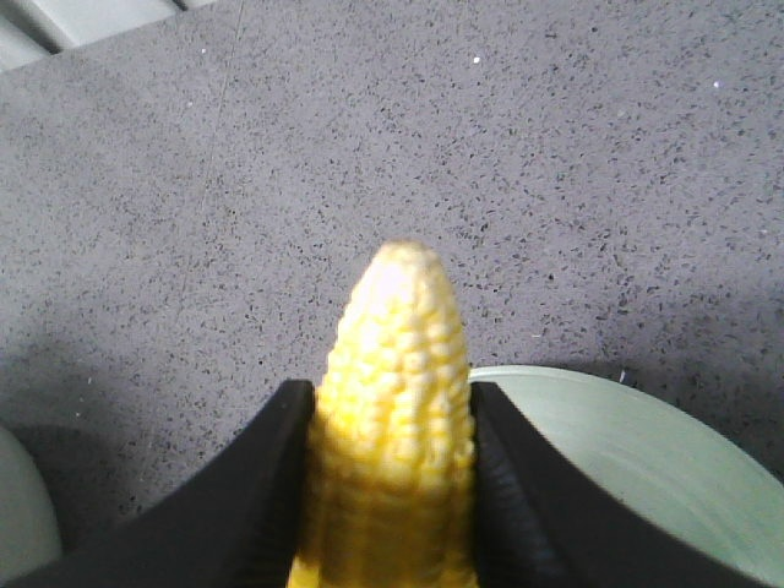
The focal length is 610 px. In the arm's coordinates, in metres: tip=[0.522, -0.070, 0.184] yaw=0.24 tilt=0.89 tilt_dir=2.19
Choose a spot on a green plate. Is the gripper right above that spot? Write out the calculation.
Green plate: at (665, 464)
Spot straight below the gripper: (391, 426)
Error right in the picture: about 0.049 m
Error up in the picture: about 0.003 m
Picture right, in the arm's axes = (cos(yaw), sin(yaw)) = (cos(0.24), sin(0.24)) = (0.971, 0.238)
Picture up, in the arm's axes = (-sin(yaw), cos(yaw)) = (-0.238, 0.971)
Move = error right * picture right + error up * picture up = 0.049 * (0.971, 0.238) + 0.003 * (-0.238, 0.971) = (0.047, 0.015) m
Target = tip + move = (0.522, -0.070) + (0.047, 0.015) = (0.569, -0.055) m
Distance to move = sqrt(0.047^2 + 0.015^2) = 0.049 m
Lined up (within 0.02 m)? 0.049 >= 0.02, so no
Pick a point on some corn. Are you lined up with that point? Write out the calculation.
Corn: at (387, 496)
Spot straight below the gripper: (391, 426)
Error right in the picture: about 0.011 m
Error up in the picture: about -0.015 m
Picture right, in the arm's axes = (cos(yaw), sin(yaw)) = (cos(0.24), sin(0.24)) = (0.971, 0.238)
Picture up, in the arm's axes = (-sin(yaw), cos(yaw)) = (-0.238, 0.971)
Move = error right * picture right + error up * picture up = 0.011 * (0.971, 0.238) + (-0.015) * (-0.238, 0.971) = (0.014, -0.012) m
Target = tip + move = (0.522, -0.070) + (0.014, -0.012) = (0.536, -0.082) m
Distance to move = sqrt(0.014^2 + (-0.012)^2) = 0.018 m
Lined up (within 0.02 m)? 0.018 < 0.02, so yes
